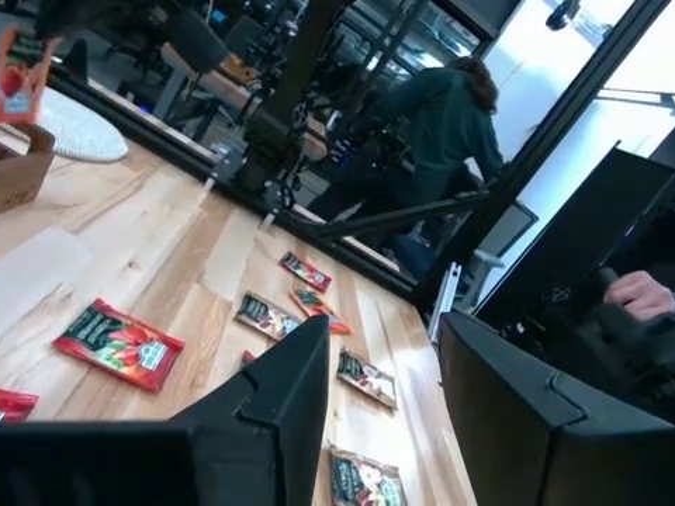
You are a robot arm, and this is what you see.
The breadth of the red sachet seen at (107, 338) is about 7.3 centimeters.
